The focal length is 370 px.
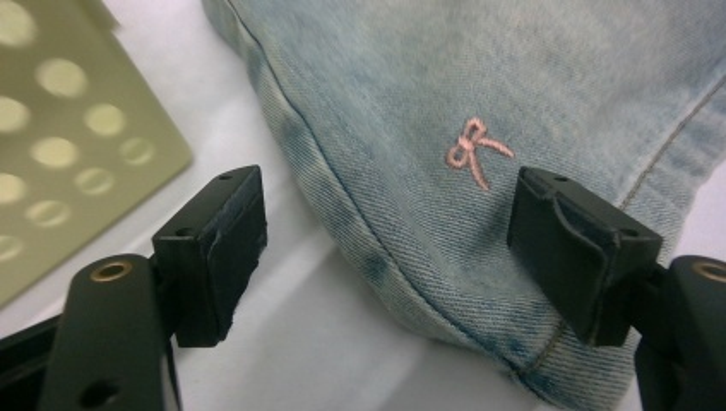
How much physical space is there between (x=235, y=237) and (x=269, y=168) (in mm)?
59

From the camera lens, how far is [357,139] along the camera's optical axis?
0.124 m

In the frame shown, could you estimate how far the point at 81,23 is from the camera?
86mm

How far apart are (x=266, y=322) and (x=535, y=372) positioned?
2.98 inches

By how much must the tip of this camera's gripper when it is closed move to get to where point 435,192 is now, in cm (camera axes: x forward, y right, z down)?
(0.8, 1.3, -0.6)

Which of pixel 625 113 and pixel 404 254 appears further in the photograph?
pixel 625 113

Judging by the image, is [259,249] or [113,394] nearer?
[113,394]

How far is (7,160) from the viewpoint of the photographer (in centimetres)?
9.4

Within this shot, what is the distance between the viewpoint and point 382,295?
10.6 centimetres

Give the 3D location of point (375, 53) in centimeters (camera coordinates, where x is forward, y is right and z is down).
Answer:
(15.7, 0.5, -6.4)

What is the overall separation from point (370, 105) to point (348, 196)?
1.89 inches

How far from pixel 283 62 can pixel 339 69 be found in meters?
0.023

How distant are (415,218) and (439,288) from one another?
23 mm

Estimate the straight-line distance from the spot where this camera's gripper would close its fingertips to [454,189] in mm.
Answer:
22

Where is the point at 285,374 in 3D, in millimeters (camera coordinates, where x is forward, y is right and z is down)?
(107, -23, 49)

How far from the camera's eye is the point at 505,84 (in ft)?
0.471

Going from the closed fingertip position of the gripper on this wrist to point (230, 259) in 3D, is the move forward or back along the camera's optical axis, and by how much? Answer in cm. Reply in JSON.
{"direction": "back", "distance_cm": 3.0}

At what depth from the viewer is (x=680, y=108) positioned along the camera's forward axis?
0.438 feet

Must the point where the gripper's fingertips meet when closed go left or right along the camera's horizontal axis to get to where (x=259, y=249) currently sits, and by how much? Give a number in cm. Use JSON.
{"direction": "left", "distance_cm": 3.8}

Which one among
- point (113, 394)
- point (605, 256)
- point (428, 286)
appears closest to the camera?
point (113, 394)

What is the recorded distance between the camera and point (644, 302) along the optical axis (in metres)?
0.069

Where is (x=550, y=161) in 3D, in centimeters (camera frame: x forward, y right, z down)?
(12.5, 6.3, -1.5)

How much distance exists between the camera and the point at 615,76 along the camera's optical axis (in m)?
0.144

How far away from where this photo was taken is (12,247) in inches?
4.33

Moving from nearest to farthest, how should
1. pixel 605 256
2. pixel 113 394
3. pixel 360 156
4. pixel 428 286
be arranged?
pixel 113 394 → pixel 605 256 → pixel 428 286 → pixel 360 156

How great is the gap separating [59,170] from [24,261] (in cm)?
3.5
